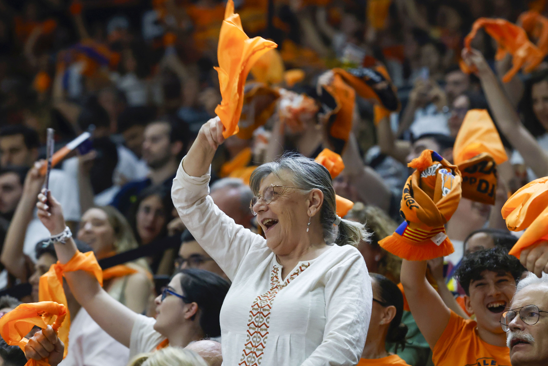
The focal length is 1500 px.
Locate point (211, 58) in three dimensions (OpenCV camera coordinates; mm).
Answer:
(-644, -1274, 15376)

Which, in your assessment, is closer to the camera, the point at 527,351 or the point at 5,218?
the point at 527,351

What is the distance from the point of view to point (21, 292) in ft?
24.3

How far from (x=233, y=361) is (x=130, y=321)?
2044 millimetres

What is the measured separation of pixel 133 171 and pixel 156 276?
13.1ft

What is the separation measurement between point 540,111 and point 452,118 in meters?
0.60

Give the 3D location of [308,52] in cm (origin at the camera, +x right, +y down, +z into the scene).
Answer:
(33, -125, 1443)

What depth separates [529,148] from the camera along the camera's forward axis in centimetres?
777

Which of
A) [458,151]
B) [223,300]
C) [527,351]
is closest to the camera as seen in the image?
[527,351]

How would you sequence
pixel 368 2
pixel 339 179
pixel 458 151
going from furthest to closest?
1. pixel 368 2
2. pixel 339 179
3. pixel 458 151

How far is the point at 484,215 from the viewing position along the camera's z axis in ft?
24.1

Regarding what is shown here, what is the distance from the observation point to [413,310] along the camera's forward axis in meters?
5.24

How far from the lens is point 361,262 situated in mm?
4369

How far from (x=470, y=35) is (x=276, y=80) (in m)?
1.87

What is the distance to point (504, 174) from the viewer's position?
7.58 m

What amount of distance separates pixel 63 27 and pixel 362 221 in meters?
12.5

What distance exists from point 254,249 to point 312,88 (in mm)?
4355

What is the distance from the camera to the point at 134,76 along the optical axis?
1574 cm

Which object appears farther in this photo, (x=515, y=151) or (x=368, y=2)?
(x=368, y=2)

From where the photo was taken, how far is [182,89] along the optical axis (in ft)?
46.8

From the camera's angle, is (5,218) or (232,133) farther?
(5,218)

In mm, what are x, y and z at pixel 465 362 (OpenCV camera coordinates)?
(662, 620, 5194)

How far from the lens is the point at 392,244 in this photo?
16.2 ft
